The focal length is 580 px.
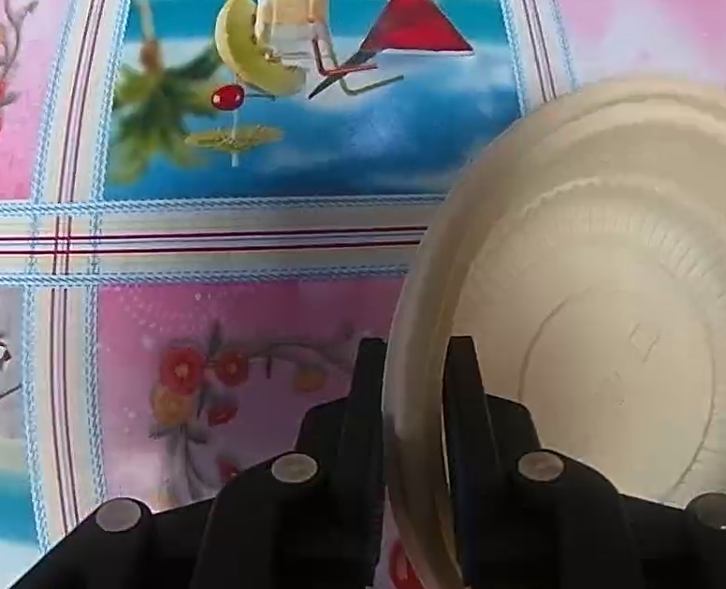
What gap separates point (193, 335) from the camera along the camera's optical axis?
0.144 meters

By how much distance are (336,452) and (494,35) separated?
5.63 inches

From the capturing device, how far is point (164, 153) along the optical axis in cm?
15.0

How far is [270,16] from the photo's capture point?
0.160 m

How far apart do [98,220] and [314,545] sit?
0.109 meters

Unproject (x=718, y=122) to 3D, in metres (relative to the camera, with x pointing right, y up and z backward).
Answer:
(0.090, 0.041, -0.121)

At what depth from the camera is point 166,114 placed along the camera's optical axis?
15.2 centimetres

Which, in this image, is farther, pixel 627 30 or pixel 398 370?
pixel 627 30

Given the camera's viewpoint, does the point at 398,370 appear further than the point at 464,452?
Yes

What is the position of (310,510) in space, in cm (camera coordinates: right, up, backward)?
(-0.8, -3.2, -7.9)

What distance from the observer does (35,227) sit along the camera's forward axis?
0.142m

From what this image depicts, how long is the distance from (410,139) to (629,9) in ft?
0.354

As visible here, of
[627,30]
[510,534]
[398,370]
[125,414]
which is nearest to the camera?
[510,534]

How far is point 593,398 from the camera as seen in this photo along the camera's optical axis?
0.144m

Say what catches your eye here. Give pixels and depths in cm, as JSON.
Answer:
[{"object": "fruit-print tablecloth", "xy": [279, 21], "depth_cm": 16.0}, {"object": "beige moulded-fibre bowl", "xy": [651, 321], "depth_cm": 14.6}]

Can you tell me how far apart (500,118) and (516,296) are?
61 mm

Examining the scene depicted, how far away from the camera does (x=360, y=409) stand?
0.096 meters

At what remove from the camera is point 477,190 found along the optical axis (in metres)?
0.113
